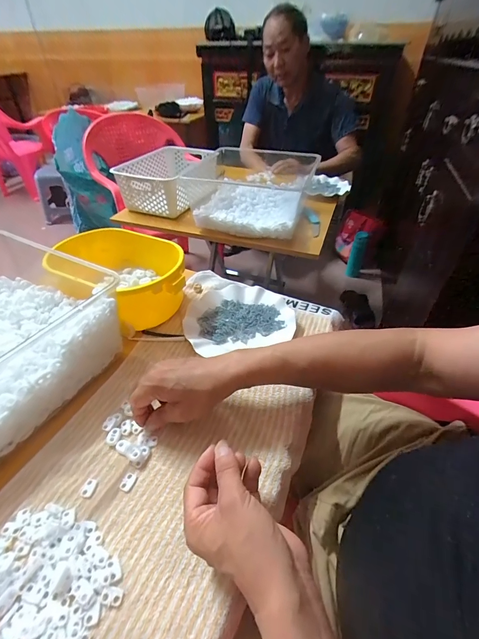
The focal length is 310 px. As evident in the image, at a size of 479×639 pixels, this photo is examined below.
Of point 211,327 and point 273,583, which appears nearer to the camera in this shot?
point 273,583

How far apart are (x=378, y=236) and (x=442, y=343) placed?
131.3cm

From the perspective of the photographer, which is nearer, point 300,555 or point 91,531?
point 300,555

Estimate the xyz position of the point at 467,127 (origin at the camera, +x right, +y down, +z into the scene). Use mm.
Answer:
(453, -382, 614)

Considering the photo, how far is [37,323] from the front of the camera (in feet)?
1.507

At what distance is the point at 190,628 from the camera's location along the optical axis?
10.29 inches

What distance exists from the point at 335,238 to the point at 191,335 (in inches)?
53.75

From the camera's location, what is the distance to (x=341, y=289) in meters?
1.650

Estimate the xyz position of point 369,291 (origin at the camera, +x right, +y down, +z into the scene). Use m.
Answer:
(0.684, -0.149, 1.621)

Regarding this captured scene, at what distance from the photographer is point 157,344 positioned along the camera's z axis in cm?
50.4

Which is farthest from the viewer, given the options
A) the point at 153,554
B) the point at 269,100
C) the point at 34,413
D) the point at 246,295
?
the point at 269,100

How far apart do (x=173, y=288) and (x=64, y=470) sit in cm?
27.6

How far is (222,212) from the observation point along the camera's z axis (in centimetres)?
79.5

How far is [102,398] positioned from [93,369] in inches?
1.71

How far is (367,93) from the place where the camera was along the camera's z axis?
149.0 centimetres

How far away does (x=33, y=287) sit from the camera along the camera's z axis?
500 millimetres

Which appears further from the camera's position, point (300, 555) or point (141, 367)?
point (141, 367)

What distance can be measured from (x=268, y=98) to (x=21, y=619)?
1776 mm

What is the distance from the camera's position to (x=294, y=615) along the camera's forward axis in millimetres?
211

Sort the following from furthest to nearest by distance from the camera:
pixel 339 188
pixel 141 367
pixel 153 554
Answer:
pixel 339 188, pixel 141 367, pixel 153 554

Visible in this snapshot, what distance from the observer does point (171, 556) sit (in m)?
0.298

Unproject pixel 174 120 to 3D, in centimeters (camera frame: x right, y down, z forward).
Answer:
(-47.2, -145.8, 225.9)

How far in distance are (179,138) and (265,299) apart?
114.5cm
